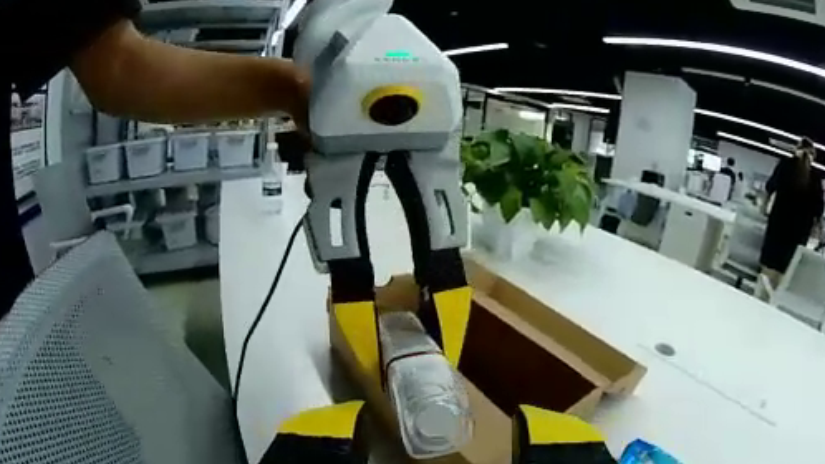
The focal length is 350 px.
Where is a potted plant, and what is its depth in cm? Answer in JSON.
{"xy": [527, 181], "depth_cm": 72.6}
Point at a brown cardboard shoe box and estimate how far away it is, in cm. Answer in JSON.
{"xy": [527, 355], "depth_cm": 35.0}
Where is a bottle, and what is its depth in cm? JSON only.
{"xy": [424, 385], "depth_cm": 12.4}
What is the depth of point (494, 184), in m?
0.740
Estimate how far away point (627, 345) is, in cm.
49.8
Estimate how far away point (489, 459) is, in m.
0.201
